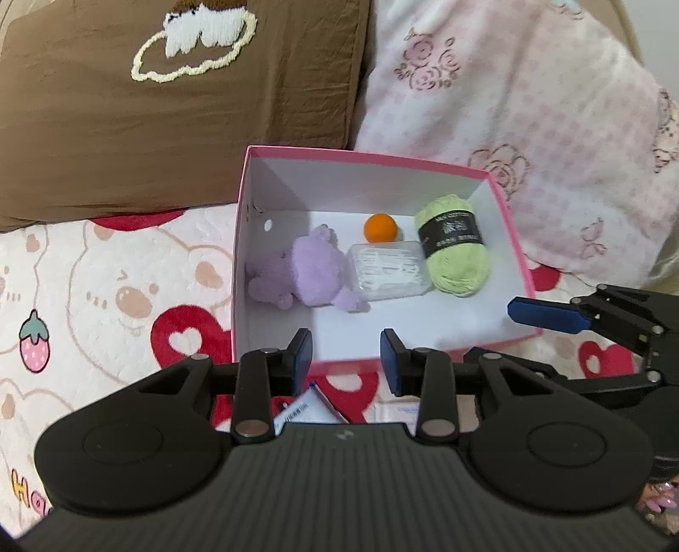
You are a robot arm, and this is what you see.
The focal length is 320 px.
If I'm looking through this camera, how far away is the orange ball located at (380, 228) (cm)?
36.2 cm
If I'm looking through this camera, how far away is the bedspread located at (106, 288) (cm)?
29.3 cm
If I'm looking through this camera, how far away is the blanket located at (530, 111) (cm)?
30.5 cm
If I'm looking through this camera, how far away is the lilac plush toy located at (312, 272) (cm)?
31.7 cm
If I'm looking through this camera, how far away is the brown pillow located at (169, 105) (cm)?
27.0 cm
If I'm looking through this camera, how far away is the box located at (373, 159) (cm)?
31.6 cm
